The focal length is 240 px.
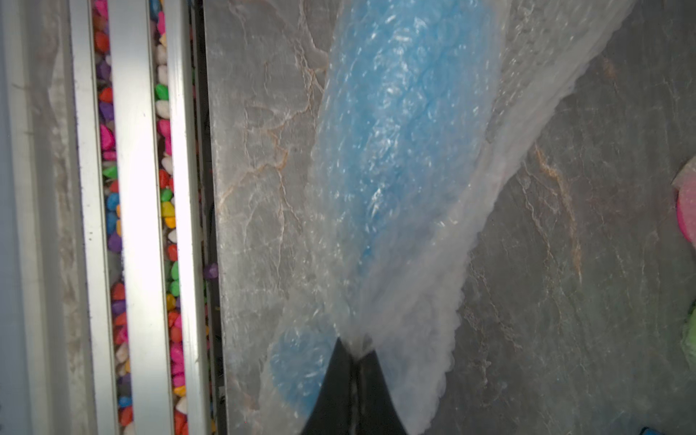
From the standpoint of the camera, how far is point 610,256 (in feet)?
0.759

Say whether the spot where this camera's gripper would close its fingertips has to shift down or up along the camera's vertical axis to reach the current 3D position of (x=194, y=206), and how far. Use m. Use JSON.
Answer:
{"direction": "up", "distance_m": 0.054}

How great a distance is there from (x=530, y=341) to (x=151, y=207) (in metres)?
0.307

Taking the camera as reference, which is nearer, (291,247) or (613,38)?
(291,247)

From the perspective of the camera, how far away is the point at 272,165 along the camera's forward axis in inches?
6.44

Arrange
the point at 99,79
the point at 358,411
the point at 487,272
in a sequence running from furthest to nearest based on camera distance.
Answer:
the point at 487,272
the point at 99,79
the point at 358,411

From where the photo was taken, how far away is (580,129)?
22.1cm

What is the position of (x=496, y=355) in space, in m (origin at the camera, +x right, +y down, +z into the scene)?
(0.123, 0.113, 0.205)

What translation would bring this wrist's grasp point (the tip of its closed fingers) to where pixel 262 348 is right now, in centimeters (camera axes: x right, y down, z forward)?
(-5.9, 3.5, 6.9)

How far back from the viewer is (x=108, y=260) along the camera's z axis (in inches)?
5.90

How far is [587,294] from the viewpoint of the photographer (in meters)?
0.225

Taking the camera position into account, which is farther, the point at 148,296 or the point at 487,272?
the point at 487,272

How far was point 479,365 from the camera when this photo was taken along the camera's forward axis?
0.201 m

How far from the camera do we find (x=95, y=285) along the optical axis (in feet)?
0.484

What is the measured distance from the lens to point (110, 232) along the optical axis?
15.1 centimetres

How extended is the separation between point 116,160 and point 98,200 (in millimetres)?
25

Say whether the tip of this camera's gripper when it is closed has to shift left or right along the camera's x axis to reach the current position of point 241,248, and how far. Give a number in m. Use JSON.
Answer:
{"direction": "left", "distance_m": 0.072}

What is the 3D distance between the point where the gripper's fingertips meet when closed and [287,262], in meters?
0.085

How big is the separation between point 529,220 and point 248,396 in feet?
0.823

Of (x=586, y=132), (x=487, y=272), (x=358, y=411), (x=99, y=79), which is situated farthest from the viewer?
(x=586, y=132)

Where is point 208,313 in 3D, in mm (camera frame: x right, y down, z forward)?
(-92, 61, 158)

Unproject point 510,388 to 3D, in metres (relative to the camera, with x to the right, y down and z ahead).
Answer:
(0.137, 0.141, 0.208)

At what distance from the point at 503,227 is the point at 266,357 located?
0.670 feet

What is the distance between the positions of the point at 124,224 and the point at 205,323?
0.076 metres

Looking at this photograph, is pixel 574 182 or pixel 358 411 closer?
pixel 358 411

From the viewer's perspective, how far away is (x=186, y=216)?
0.509ft
